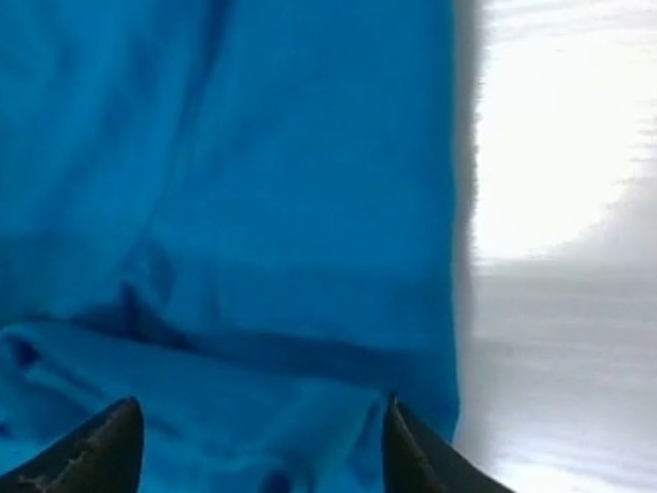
In this picture, how far from the camera is the spot at (227,373) in centimeters? Tell me briefly.
22.0 cm or so.

Looking at this photo, what's the depth of the spot at (12,97) in centimeters? Tell me briefly.
Roughly 26.4 cm.

The spot at (527,194) is it farther from camera than the spot at (125,190)?
No.

How far would I have to move to get from the spot at (318,221) to the spot at (125,190) in a straight line in centimeters? Tell me briefly.
Best guess: 7.0 cm.

Tell me the distance between the camera and the spot at (243,371). In centimeters, please. Tell me briefly.
Maybe 22.0 cm.

Quick one: depth of the spot at (318,221) in centimeters? Tell me briefly.
The spot at (318,221) sits about 21.2 cm away.

How far off is the spot at (186,330) from whoever took this picture in centimeters? Tell me briefly.
23.7 cm or so.

